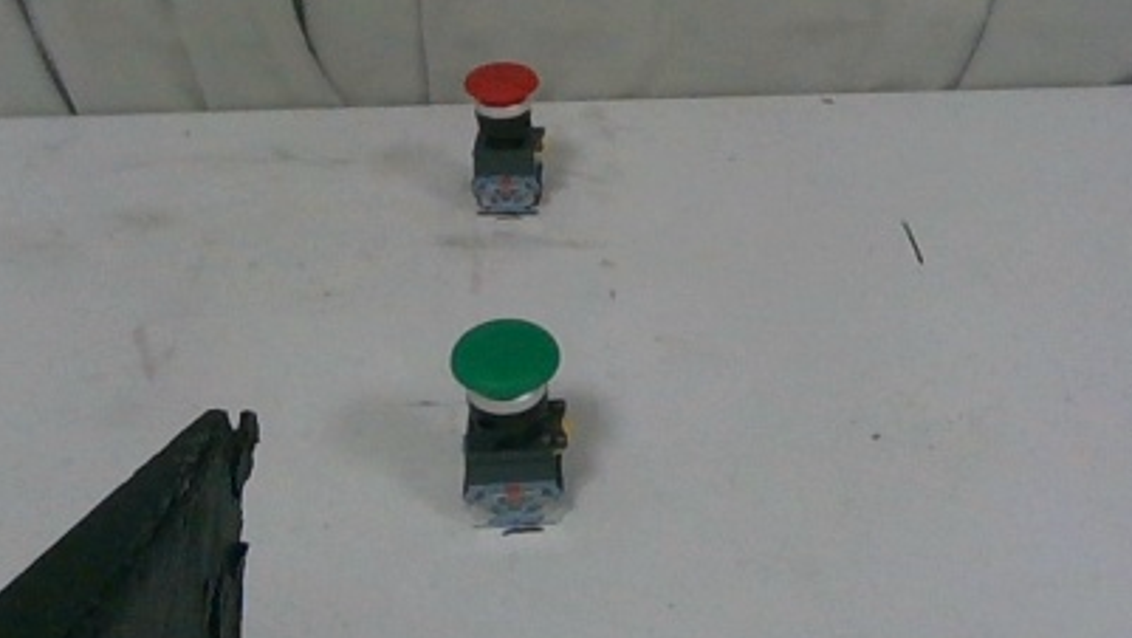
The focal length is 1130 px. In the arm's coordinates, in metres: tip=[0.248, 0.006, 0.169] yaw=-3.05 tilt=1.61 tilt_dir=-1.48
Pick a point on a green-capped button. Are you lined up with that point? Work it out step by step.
Green-capped button: at (512, 424)
Going straight down, the gripper lands: below the picture
Offset right in the picture ≈ -0.034 m
Offset up in the picture ≈ 0.231 m
Picture right, in the arm's axes = (cos(yaw), sin(yaw)) = (cos(-3.05), sin(-3.05)) = (-0.996, -0.091)
Picture up, in the arm's axes = (-sin(yaw), cos(yaw)) = (0.091, -0.996)
Move = offset right × picture right + offset up × picture up = -0.034 × (-0.996, -0.091) + 0.231 × (0.091, -0.996) = (0.055, -0.227) m
Goal = tip + move = (0.248, 0.006) + (0.055, -0.227) = (0.303, -0.221) m
Length of the move = √(0.055² + (-0.227)²) = 0.234 m
Lined up (within 0.02 m)? 0.234 ≥ 0.02, so no
